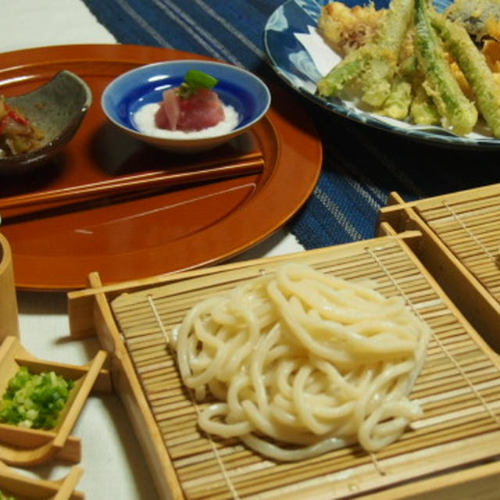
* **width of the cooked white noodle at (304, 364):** 12.7 cm
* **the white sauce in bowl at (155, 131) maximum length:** 7.3 cm
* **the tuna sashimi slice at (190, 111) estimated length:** 4.7 cm
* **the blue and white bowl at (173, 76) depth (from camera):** 83.4 cm
